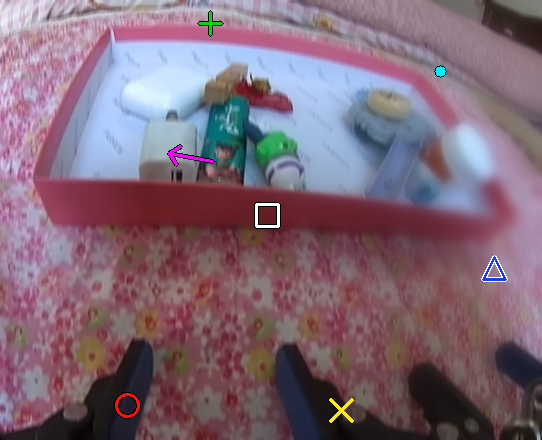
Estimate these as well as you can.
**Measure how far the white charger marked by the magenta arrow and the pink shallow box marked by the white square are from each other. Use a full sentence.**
The white charger marked by the magenta arrow and the pink shallow box marked by the white square are 5.1 centimeters apart.

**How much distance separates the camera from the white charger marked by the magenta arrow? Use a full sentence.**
Judging by eye, the white charger marked by the magenta arrow is 13.6 centimeters from the camera.

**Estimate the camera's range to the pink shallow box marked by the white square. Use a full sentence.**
The z-distance from the camera to the pink shallow box marked by the white square is 14.4 centimeters.

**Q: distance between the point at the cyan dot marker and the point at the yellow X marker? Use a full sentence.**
The point at the yellow X marker lies at a distance from the point at the cyan dot marker of about 93.2 centimeters.

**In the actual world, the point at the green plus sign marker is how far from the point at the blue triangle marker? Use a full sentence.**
Taking depth into account, the point at the green plus sign marker and the point at the blue triangle marker are 41.6 centimeters apart.

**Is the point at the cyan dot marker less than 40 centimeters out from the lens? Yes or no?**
no

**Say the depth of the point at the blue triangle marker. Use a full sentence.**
The z-distance from the camera to the point at the blue triangle marker is 19.4 centimeters.

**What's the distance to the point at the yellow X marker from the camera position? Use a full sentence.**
From the lens, the point at the yellow X marker is about 7.4 centimeters away.

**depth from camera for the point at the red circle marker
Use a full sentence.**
The estimated depth of the point at the red circle marker from the camera is 7.3 centimeters.

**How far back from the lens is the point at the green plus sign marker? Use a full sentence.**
Looking through the camera, the point at the green plus sign marker is about 38.0 centimeters away.

